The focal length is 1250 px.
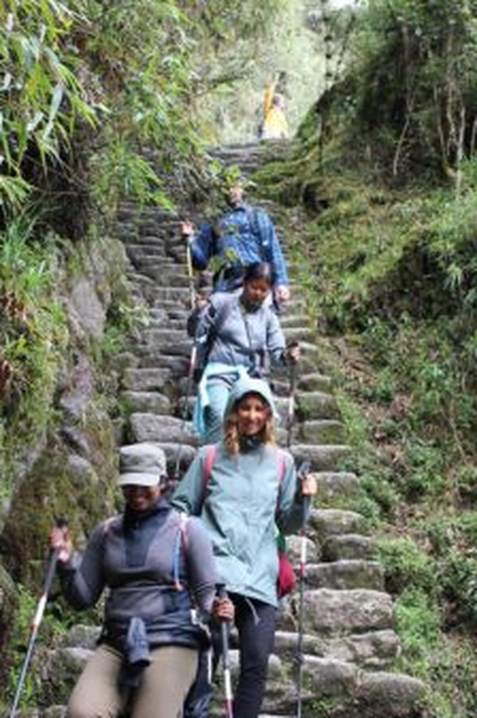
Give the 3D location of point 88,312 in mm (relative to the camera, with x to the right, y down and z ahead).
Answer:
(-1137, -353, 9535)

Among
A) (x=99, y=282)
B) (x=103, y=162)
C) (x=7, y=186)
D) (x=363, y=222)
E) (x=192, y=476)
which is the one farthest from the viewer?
(x=363, y=222)

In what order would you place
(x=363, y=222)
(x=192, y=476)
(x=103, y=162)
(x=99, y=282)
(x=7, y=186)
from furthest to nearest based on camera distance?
(x=363, y=222)
(x=99, y=282)
(x=103, y=162)
(x=192, y=476)
(x=7, y=186)

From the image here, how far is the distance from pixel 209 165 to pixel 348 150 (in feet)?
20.3

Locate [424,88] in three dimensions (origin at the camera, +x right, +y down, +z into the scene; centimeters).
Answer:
(196, -283, 1315)

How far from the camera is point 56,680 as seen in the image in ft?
22.3

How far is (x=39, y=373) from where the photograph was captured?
21.2 feet

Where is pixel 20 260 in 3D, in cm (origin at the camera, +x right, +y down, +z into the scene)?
(-113, -51, 655)

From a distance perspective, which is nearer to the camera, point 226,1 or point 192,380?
point 192,380

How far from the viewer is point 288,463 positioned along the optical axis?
643 centimetres

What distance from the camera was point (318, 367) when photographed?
1068 cm

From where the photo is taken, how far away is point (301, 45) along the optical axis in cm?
2876

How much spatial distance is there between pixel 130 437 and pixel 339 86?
7.17 meters

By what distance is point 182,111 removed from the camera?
8.05m

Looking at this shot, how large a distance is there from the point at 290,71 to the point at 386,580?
21.6 m

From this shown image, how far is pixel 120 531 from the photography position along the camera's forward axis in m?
5.72

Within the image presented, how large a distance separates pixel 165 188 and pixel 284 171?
3.73 metres

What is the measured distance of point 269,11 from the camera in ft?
49.1

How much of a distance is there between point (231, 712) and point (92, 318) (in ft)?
15.2

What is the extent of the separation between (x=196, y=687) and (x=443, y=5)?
8.82m

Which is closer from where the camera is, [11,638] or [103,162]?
[11,638]

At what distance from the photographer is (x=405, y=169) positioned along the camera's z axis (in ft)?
44.1
